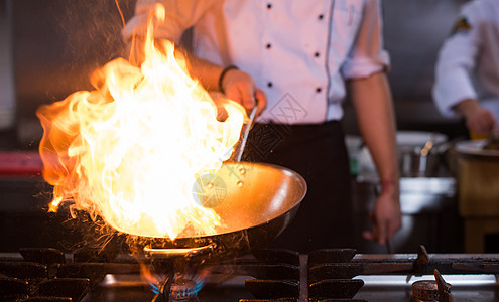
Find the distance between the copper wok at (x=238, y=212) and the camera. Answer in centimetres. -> 128
